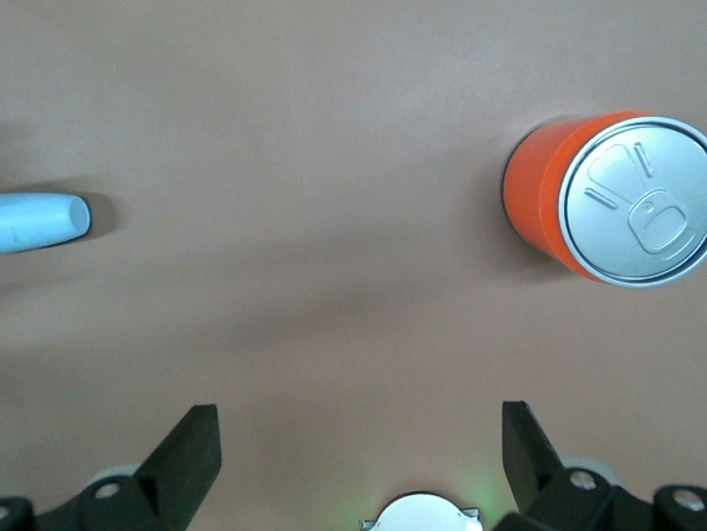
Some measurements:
Input: How far in front of the tool tip does the can near (620,194) sit along the gripper's axis, ignoring sideways offset?
A. 492 millimetres
B. 298 millimetres
Output: B
Input: The can near (620,194) is on the left or the right of the end effector?
A. right
B. left
Output: A
Input: How much should the hand move up or down, in its own frame, to line up with the can near (620,194)?
A. 63 millimetres down
B. 63 millimetres up
Output: B
